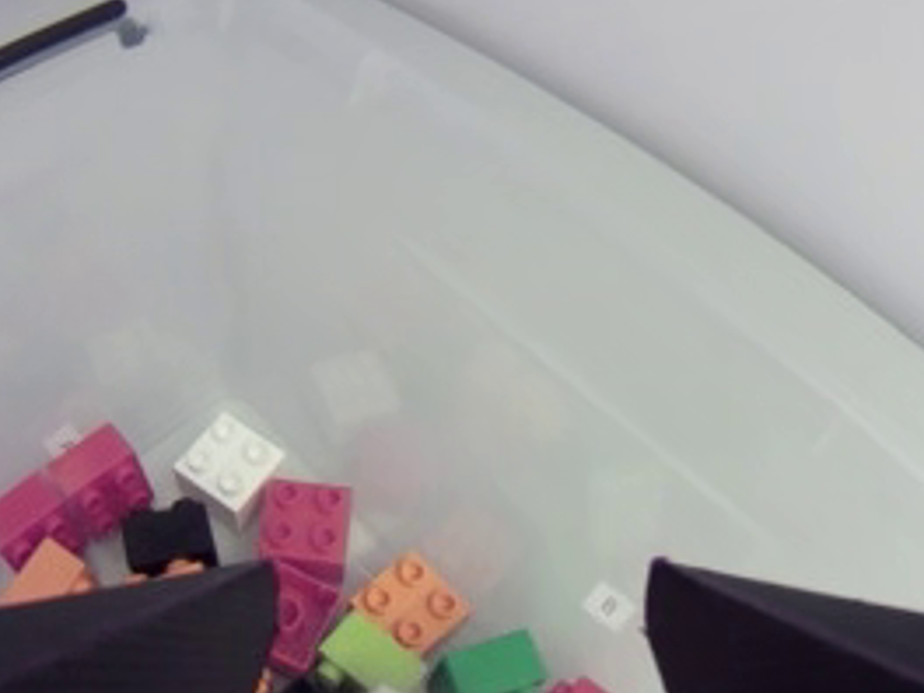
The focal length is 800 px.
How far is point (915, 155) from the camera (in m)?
0.385
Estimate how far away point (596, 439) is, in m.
0.198
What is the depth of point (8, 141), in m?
0.181
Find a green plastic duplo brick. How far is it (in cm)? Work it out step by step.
Location: (358, 656)
Edges: (320, 647), (414, 655)
Apparent size = √((414 - 320)² + (655 - 647)²) = 94 px
Real size ≈ 3.1 cm
Distance = focal length · real size / apparent size = 800 · 3.1 / 94 = 26.4 cm
